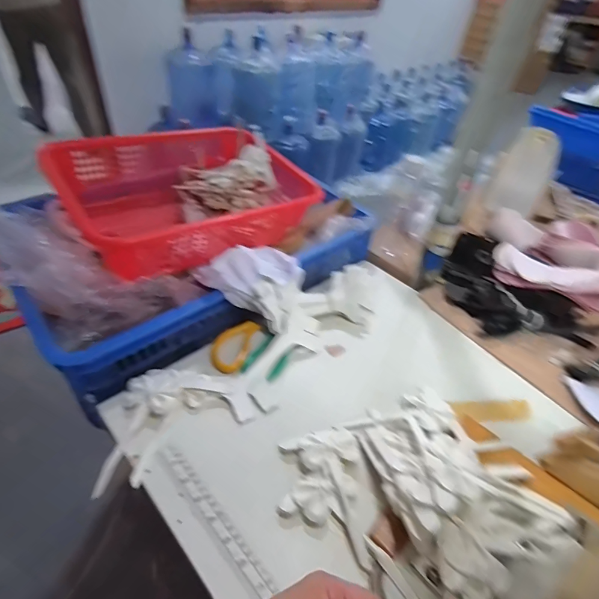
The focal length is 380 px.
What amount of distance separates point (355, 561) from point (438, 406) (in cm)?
20.5

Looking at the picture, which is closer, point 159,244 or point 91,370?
point 91,370

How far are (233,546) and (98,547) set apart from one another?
882mm

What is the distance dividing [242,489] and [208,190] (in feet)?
1.847

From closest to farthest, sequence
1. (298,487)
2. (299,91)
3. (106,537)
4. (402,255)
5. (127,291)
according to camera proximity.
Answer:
(298,487), (127,291), (402,255), (106,537), (299,91)

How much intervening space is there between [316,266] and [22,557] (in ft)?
3.640

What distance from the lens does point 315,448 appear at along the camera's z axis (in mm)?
440

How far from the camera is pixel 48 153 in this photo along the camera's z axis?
62.6 centimetres

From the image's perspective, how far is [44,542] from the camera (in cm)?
103.0

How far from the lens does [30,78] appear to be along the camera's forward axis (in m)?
2.205

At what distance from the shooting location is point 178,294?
2.039 feet

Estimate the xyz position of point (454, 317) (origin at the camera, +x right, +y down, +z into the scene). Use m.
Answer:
(0.266, 0.030, 0.654)

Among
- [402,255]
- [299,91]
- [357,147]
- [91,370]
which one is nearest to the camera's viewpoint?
[91,370]

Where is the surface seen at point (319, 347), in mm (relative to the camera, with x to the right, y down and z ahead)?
(30, 72, 575)

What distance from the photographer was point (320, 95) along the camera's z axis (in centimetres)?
222.7

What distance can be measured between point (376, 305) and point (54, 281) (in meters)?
0.474

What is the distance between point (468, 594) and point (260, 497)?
0.692ft

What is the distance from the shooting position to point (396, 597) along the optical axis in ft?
1.160

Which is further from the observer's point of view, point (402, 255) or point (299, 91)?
point (299, 91)

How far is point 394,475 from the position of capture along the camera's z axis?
397mm

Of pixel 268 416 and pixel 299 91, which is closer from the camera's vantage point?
pixel 268 416

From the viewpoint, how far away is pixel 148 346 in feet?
1.709

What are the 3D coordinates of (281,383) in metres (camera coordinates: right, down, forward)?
(-0.024, 0.115, 0.520)
